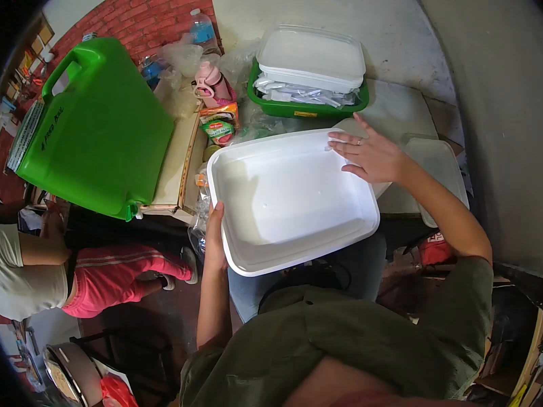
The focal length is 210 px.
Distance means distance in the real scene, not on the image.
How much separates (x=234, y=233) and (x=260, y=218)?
0.059 meters

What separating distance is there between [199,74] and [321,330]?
61.0cm

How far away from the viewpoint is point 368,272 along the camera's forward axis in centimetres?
59.5

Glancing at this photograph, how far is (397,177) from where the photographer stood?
12.54 inches

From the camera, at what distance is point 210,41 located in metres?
0.544

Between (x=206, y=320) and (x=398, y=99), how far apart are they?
3.275 feet

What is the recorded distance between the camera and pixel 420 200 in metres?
0.293

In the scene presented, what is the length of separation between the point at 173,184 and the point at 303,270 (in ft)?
1.353

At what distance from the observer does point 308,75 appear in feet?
1.625

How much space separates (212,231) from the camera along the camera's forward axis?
1.094ft

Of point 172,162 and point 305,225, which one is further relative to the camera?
point 172,162

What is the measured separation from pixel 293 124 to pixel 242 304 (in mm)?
598

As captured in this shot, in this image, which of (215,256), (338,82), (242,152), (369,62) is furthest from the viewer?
(369,62)

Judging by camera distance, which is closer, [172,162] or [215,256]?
[215,256]

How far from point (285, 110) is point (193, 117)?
292 millimetres

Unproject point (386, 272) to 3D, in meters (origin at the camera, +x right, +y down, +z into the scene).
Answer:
(0.789, 0.481, 1.224)

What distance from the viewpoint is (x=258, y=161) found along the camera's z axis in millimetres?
414

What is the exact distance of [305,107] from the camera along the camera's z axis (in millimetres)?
580

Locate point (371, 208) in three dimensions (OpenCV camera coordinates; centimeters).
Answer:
(20.2, 0.9, 39.0)

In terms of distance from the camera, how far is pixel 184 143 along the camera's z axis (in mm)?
550

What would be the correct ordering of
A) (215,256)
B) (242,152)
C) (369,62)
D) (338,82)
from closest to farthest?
(215,256) → (242,152) → (338,82) → (369,62)

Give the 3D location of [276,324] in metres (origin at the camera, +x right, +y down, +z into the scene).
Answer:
(0.004, 0.172, 0.262)
